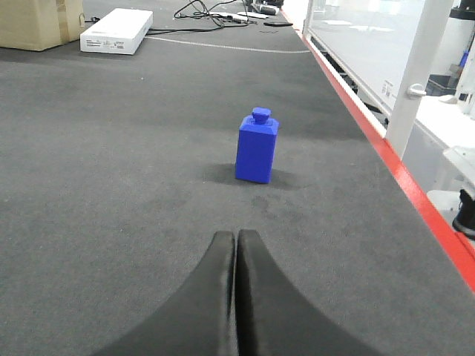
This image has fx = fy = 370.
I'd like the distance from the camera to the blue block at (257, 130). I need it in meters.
Somewhere near 0.447 m.
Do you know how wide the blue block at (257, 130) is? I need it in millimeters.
About 44 mm.
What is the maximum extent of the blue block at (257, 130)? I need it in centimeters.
Around 9.4 cm, longest side.
